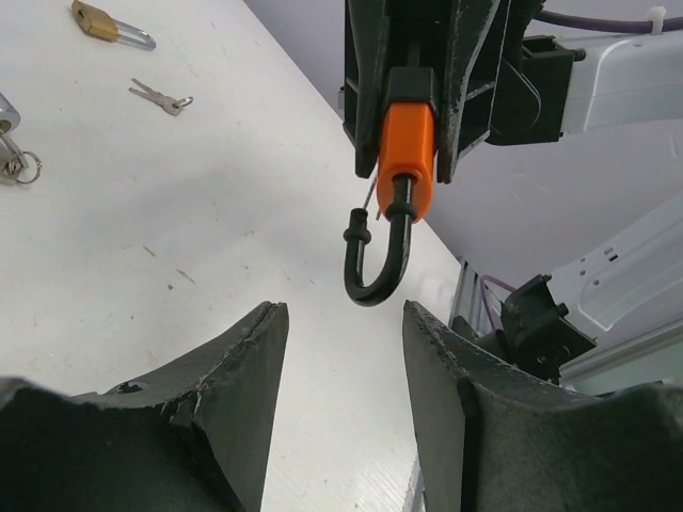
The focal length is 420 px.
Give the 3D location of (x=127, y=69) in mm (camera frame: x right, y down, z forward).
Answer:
(-188, -167, 362)

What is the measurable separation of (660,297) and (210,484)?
0.813m

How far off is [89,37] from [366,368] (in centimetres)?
36.9

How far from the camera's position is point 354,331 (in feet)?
1.280

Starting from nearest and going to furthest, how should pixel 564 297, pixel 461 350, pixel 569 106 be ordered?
pixel 461 350 < pixel 569 106 < pixel 564 297

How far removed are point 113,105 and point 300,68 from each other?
1.519 ft

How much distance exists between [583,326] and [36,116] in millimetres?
477

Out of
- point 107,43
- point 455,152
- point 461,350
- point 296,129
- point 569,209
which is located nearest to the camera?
point 461,350

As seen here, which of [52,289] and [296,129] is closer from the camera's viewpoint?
[52,289]

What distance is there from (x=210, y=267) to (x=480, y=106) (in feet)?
0.686

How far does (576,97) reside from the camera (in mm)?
272

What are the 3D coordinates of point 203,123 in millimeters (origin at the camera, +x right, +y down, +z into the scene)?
(-133, -132, 400)

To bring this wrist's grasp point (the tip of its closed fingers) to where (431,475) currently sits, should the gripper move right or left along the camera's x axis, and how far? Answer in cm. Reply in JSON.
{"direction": "right", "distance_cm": 2.1}

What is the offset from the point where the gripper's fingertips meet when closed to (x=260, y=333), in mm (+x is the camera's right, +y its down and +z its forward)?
(-21, 1, -40)

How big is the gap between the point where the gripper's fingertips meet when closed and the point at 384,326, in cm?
29.1

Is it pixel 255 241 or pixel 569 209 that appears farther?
pixel 569 209

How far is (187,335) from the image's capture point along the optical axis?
0.260m

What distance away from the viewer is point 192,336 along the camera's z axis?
10.30 inches

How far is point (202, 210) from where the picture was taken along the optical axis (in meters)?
0.332

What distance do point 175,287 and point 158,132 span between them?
151 millimetres

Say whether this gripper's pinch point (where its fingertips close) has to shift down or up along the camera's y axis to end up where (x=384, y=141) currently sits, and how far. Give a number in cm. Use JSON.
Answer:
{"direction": "up", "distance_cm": 5.7}

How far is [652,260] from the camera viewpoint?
0.367m

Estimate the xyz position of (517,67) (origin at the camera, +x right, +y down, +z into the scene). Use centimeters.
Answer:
(10.8, -11.8, 25.5)

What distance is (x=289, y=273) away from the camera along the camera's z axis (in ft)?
1.207

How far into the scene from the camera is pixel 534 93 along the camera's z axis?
258 millimetres

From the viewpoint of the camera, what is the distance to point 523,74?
0.262 meters

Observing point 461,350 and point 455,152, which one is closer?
point 461,350
